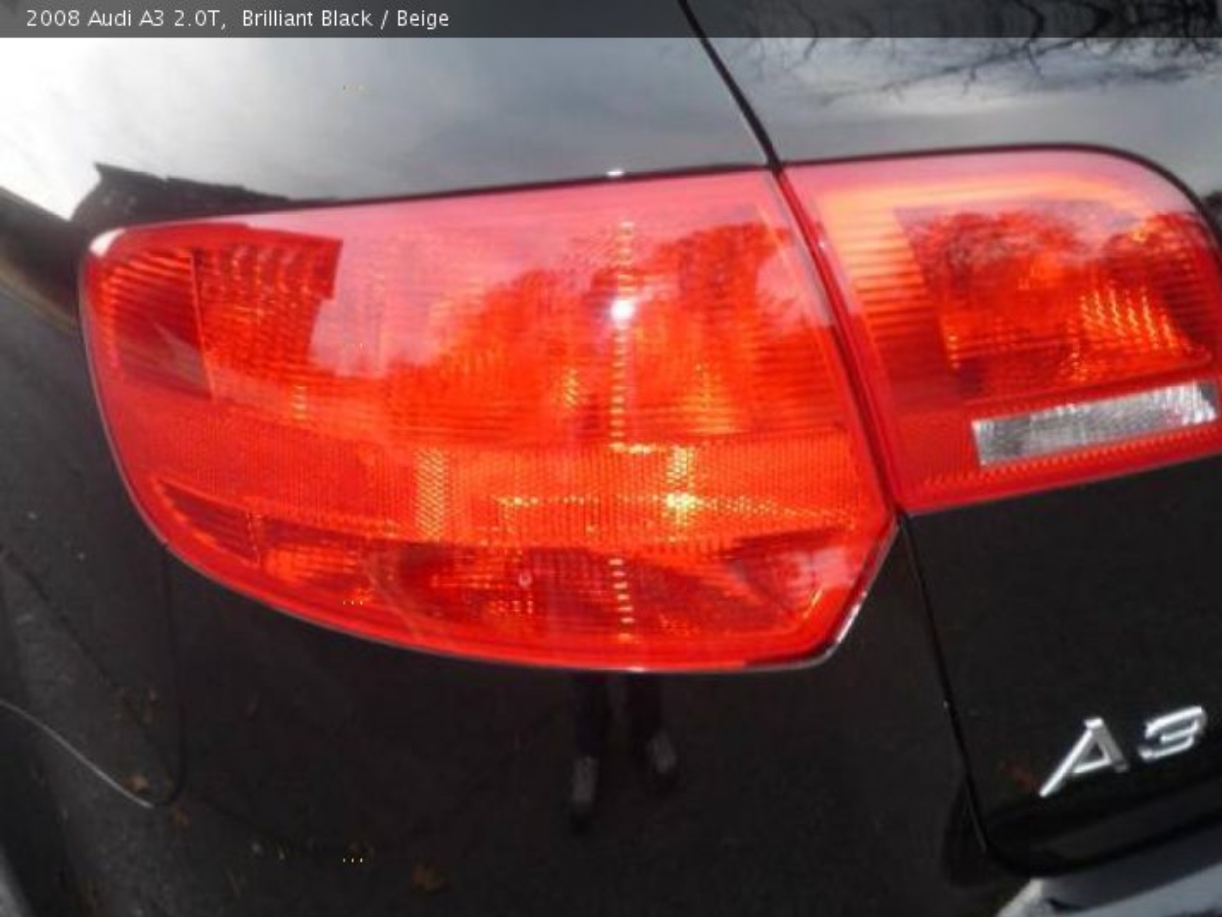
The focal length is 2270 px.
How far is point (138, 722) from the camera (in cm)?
94.6
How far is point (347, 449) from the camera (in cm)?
83.8
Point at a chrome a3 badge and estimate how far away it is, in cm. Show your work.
Pixel: (1114, 756)
Edge pixels: (1044, 782), (1205, 720)
Apparent size = √((1205 − 1044)² + (782 − 720)²) = 173 px
Physical size ≈ 7.1 cm
Depth = focal length × physical size ÷ apparent size = 2270 × 7.1 ÷ 173 = 93.2 cm
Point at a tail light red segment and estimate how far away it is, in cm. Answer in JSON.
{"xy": [651, 392], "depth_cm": 82.2}
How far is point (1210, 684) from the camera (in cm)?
94.6
